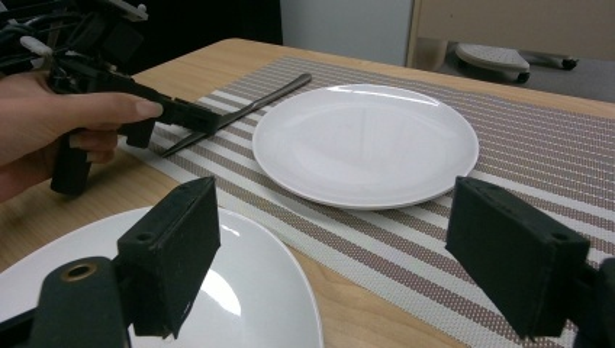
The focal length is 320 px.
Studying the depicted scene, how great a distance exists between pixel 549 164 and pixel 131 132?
0.366 m

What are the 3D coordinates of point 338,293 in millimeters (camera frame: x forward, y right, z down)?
(189, 19, 72)

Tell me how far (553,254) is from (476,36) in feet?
4.863

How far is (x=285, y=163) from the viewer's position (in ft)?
0.925

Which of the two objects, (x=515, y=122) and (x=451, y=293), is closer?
(x=451, y=293)

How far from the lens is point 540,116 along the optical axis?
12.90 inches

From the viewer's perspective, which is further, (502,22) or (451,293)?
(502,22)

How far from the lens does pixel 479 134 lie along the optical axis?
0.310 meters

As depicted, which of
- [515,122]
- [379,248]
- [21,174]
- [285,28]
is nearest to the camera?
[379,248]

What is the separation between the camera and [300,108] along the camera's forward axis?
1.149ft

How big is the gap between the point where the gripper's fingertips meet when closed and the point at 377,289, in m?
0.106

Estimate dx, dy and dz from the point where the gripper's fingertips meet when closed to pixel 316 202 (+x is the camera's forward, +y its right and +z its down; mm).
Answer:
(114, -1, 14)

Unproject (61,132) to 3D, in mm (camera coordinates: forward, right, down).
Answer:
(225, -177, -30)

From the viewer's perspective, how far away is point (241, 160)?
30.1 centimetres

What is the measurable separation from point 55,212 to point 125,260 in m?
0.266

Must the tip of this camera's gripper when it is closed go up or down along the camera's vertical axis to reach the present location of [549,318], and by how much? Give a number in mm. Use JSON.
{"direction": "down", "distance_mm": 25}

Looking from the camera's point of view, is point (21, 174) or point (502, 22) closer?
point (21, 174)

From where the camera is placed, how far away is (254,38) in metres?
1.489

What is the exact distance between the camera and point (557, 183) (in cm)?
25.0

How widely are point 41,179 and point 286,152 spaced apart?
0.667 feet

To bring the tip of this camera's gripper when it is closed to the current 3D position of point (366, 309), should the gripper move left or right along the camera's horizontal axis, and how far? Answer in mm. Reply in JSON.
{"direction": "right", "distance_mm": 26}

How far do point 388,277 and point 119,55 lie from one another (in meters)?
0.268

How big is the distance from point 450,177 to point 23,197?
36.5cm

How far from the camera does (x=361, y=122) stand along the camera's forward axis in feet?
1.087

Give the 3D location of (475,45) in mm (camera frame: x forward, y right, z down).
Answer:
(1797, 968, -735)

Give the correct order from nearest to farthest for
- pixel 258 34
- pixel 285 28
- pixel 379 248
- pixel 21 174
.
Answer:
pixel 379 248
pixel 21 174
pixel 258 34
pixel 285 28

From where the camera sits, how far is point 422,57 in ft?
5.126
